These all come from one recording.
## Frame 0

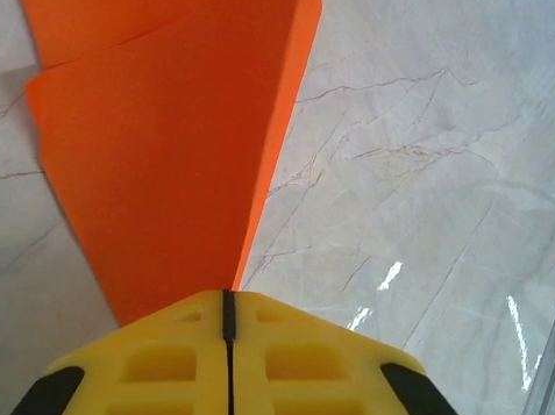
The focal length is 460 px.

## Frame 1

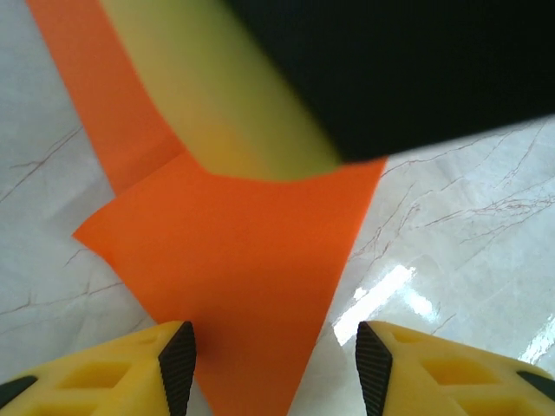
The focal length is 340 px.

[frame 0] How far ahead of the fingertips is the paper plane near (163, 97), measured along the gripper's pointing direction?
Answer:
~2.8 cm
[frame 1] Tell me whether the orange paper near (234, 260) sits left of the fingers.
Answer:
Yes
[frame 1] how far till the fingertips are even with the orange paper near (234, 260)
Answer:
~2.1 cm
